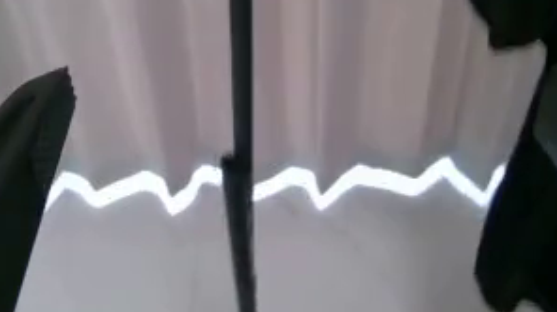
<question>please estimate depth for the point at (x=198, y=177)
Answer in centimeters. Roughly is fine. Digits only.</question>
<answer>156</answer>
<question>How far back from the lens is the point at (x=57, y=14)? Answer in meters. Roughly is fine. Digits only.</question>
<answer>1.16</answer>
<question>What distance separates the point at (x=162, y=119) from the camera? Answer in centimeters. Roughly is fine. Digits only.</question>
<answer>140</answer>
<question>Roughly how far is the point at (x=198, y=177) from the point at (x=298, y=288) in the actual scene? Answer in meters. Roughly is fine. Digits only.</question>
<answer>0.38</answer>
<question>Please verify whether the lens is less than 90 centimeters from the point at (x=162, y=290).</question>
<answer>no</answer>
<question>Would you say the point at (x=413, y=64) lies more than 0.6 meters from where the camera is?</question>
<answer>yes</answer>
